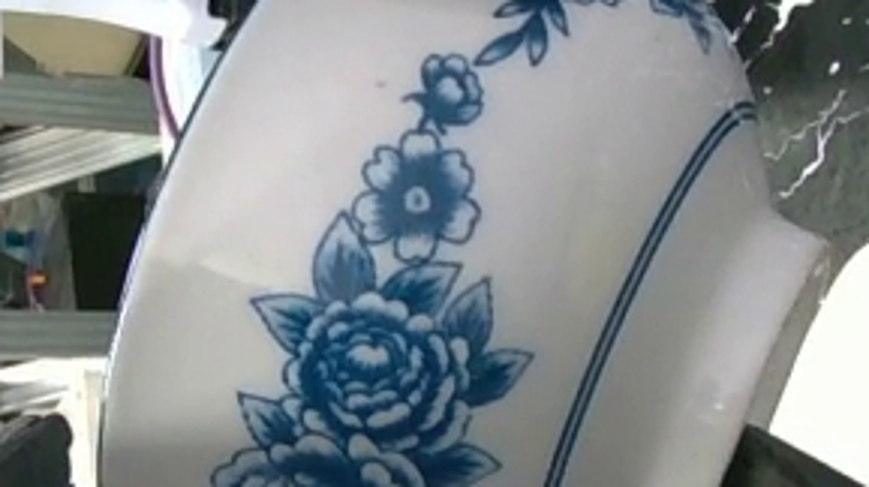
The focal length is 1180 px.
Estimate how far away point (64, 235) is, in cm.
290.8
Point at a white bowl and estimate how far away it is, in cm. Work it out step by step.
Position in the image: (467, 275)
Endpoints: (159, 196), (744, 418)
Apparent span = sqrt((744 - 159)^2 + (418 - 196)^2) = 626 px
Real span ≈ 6.6 cm
Distance = focal length * real span / apparent span = 1180 * 6.6 / 626 = 12.4 cm
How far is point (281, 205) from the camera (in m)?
0.114
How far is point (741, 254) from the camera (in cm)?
12.8
